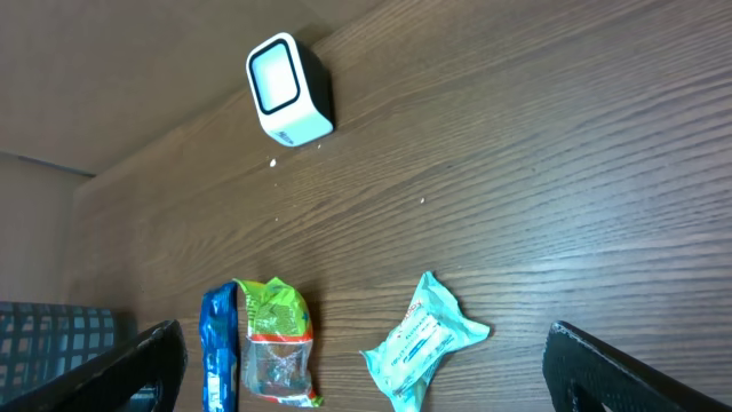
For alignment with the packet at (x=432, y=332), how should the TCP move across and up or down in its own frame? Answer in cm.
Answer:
6.3cm right, then 17.7cm down.
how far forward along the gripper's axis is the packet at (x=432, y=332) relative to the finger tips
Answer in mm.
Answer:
Approximately 189mm.
